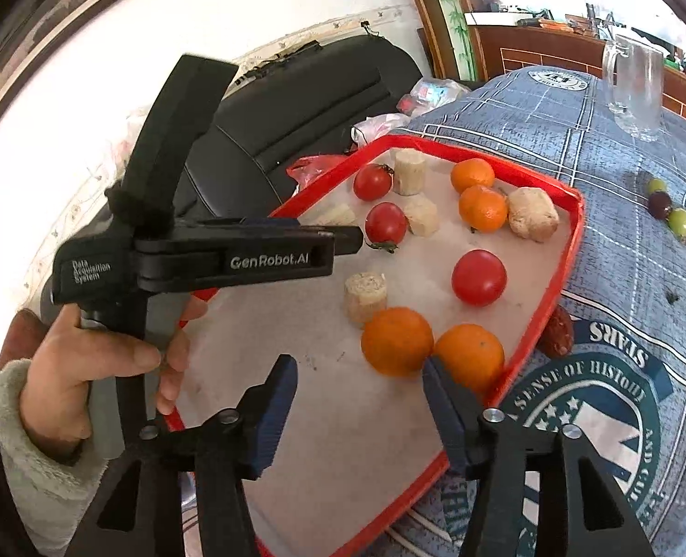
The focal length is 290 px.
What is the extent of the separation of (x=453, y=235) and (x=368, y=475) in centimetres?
16.3

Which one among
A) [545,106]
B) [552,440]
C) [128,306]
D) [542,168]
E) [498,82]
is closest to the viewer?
[552,440]

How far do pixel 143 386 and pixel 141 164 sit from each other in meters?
0.107

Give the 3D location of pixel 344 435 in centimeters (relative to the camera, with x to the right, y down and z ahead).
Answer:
(0.0, 8.2, 13.4)

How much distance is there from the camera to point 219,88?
9.1 cm

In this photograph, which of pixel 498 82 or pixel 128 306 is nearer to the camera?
pixel 128 306

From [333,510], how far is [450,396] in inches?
3.67

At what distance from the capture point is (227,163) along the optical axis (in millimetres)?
782

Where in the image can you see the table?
(628, 269)

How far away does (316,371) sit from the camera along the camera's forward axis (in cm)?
16.2

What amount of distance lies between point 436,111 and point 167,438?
443mm

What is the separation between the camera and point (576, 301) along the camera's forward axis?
0.133 meters

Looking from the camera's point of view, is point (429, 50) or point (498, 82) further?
point (429, 50)

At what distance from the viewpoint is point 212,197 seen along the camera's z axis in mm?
780

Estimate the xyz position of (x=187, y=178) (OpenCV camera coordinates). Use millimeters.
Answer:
(-479, -309, 741)

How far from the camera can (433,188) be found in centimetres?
22.7

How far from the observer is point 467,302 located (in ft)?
0.479

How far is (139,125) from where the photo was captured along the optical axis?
655 mm
